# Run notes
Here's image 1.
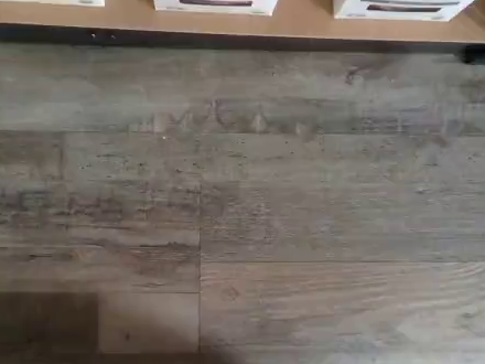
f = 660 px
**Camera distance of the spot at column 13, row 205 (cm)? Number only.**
71.1

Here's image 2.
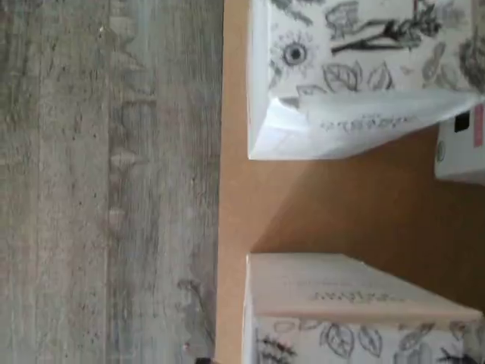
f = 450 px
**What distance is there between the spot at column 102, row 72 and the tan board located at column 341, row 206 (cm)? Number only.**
22.1

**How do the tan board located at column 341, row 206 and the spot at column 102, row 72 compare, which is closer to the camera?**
tan board located at column 341, row 206

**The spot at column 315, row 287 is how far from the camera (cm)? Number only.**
16.4

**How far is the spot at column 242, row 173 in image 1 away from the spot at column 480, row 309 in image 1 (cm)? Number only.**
30.3

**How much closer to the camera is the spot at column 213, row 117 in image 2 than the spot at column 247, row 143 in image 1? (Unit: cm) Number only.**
35.8

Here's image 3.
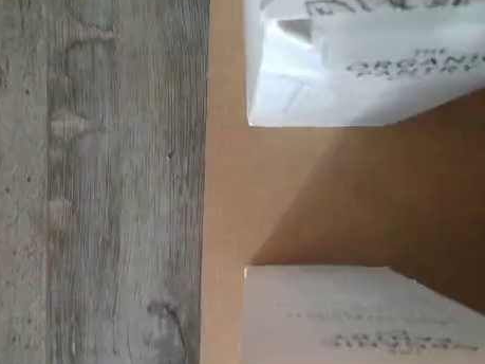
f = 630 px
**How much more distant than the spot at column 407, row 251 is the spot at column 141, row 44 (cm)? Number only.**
7.2

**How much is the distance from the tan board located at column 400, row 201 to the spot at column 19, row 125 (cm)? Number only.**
21.2

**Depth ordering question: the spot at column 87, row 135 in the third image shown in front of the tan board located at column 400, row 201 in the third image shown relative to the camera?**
No

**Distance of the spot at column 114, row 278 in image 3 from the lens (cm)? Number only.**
36.0

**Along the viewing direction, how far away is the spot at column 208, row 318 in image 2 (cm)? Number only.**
37.5

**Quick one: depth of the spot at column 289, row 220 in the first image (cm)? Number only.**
73.3

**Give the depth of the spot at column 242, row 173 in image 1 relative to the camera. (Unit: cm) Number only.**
73.3

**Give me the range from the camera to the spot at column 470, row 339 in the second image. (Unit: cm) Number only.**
12.1

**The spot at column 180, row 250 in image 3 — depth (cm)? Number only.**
36.2

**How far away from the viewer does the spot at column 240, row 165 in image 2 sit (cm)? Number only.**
30.9

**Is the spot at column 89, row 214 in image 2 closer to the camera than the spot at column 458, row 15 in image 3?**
No

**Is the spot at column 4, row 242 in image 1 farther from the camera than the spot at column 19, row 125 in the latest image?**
Yes

